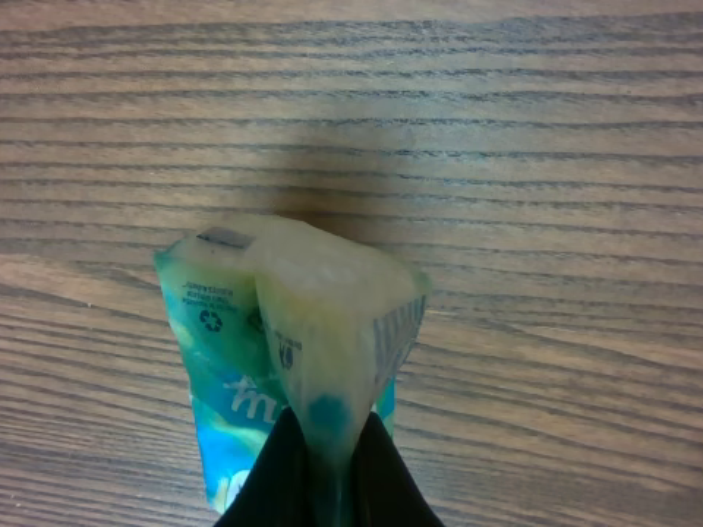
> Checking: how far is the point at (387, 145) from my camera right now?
The depth is 0.159 metres.
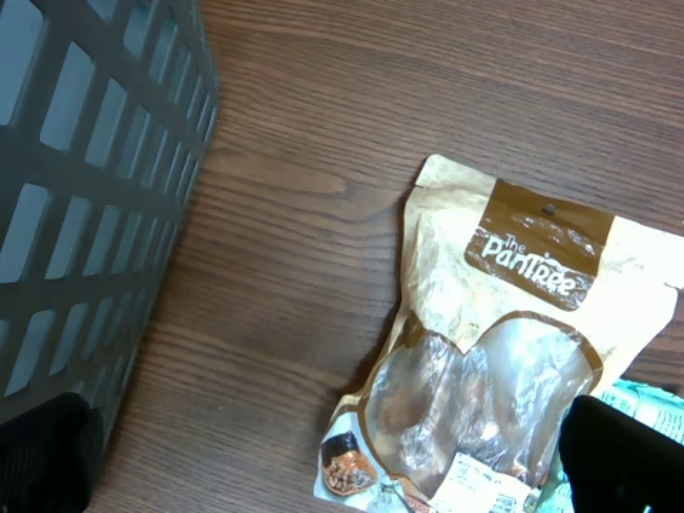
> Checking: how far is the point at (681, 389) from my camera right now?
The depth is 0.305 metres.
